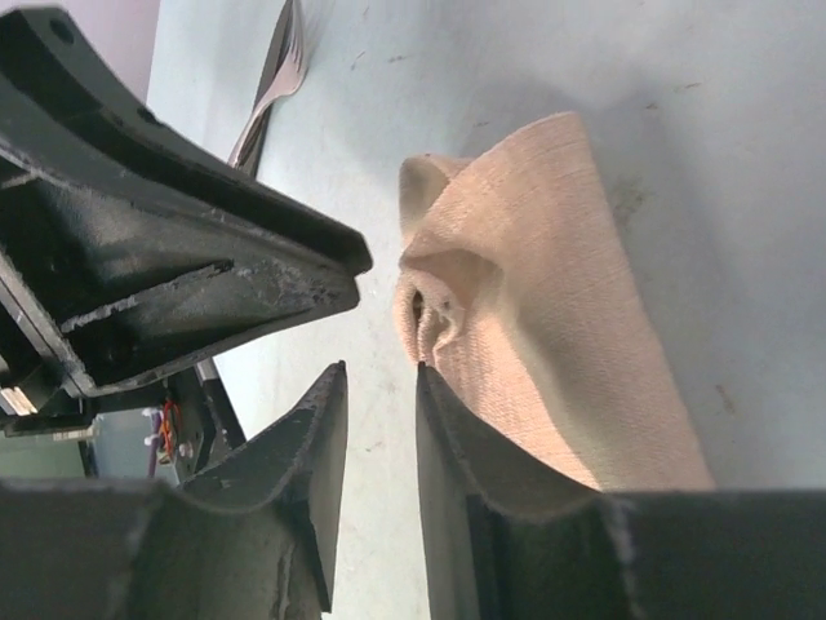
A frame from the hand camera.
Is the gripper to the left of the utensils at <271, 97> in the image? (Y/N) N
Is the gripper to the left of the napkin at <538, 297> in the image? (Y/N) Y
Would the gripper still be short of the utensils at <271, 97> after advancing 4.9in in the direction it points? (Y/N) Y
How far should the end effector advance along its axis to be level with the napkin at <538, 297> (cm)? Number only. 1.2
